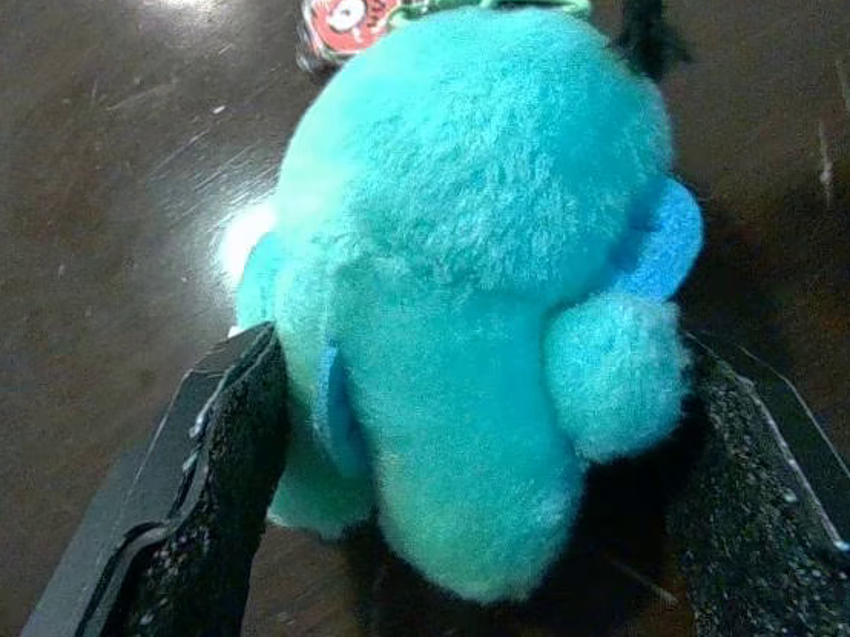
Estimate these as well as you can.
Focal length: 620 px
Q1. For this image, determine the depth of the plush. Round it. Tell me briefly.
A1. Roughly 3 inches.

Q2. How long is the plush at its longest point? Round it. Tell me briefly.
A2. Looks like 3 inches.

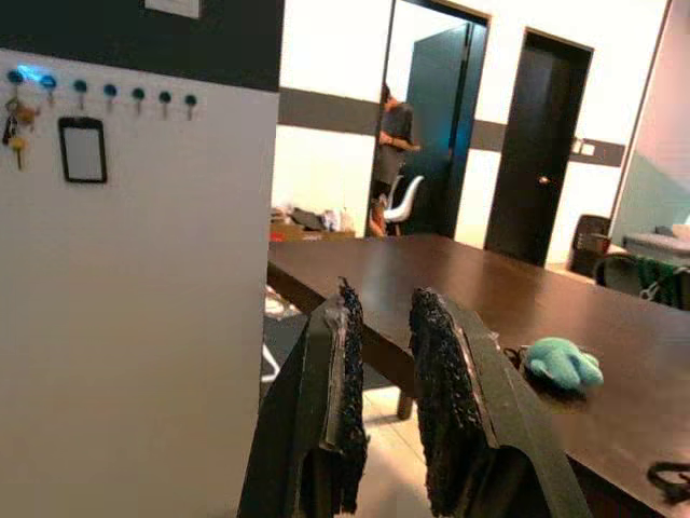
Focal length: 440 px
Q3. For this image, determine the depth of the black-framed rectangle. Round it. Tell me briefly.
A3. Roughly 24 inches.

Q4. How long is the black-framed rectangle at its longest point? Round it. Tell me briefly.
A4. Looks like 4 inches.

